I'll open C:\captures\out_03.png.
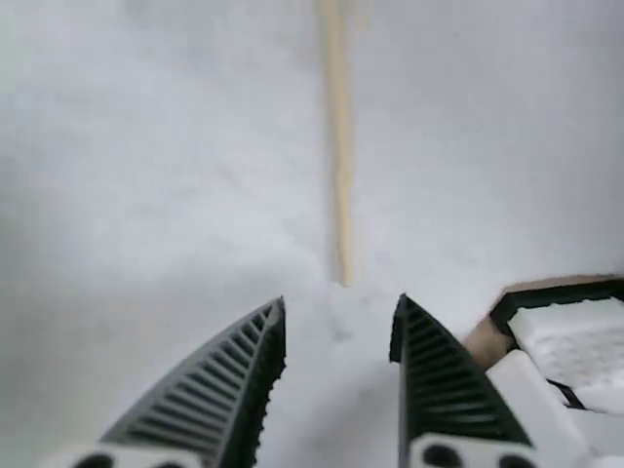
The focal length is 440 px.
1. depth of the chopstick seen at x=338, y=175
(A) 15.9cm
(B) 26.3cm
(A)
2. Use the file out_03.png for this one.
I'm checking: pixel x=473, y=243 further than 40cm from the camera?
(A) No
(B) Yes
(A)
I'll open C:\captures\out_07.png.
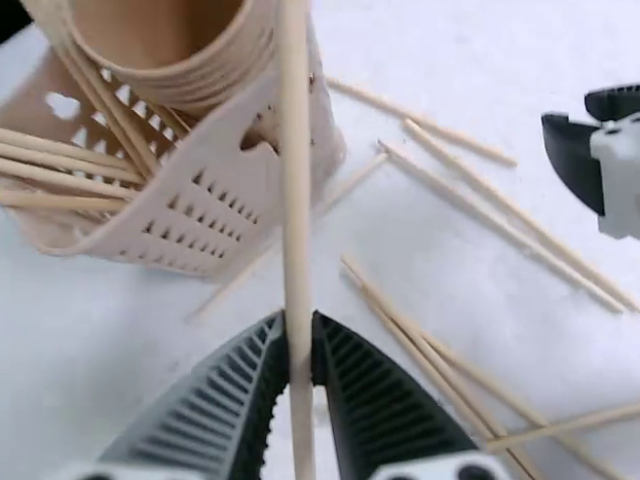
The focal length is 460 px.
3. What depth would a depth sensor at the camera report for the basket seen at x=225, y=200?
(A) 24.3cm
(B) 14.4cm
(A)
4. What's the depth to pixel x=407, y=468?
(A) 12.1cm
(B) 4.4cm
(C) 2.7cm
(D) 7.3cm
(D)
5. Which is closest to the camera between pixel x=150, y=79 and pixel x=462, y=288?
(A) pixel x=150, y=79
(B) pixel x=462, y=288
(A)
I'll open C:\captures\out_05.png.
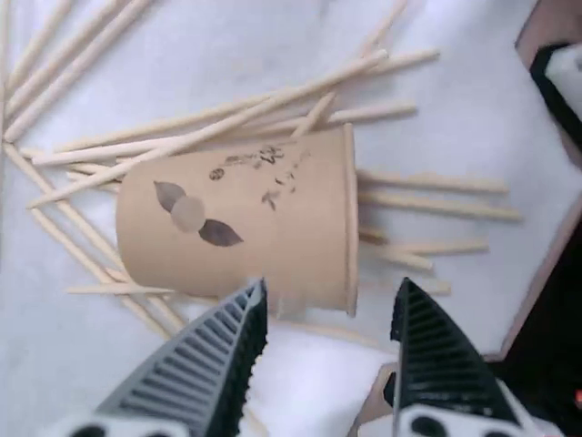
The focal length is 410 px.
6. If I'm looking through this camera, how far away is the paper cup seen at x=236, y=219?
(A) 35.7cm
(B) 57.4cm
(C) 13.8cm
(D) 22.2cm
(C)
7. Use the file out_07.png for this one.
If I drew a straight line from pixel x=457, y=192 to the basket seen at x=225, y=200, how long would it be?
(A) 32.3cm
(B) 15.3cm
(B)
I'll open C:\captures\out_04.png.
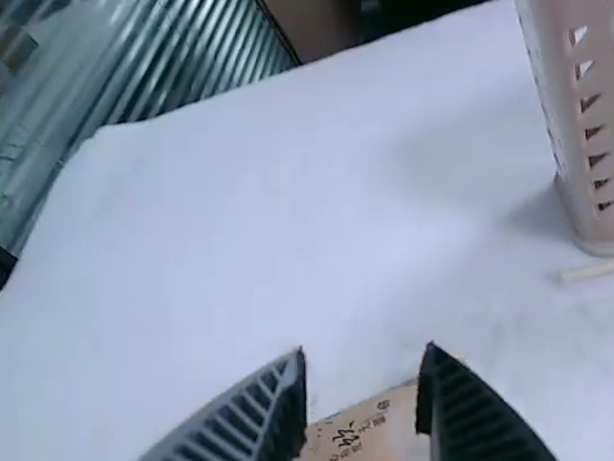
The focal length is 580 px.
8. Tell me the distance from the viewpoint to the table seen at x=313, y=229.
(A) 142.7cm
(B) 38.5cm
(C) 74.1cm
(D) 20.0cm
(B)
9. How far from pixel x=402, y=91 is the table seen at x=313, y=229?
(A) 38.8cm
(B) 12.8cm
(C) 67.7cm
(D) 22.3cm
(B)
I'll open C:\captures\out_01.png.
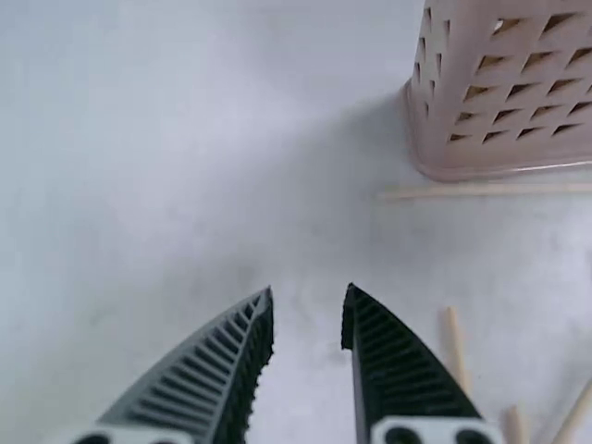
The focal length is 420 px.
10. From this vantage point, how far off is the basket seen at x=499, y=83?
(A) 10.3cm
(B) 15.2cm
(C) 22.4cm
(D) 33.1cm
(B)
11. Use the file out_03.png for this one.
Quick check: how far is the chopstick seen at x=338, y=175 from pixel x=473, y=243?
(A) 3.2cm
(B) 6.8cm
(B)
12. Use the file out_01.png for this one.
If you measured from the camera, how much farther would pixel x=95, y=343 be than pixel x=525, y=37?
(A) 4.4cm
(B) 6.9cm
(B)
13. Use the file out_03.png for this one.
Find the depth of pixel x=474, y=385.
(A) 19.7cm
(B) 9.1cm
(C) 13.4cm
(B)
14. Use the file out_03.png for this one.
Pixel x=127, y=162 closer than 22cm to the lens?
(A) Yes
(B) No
(A)
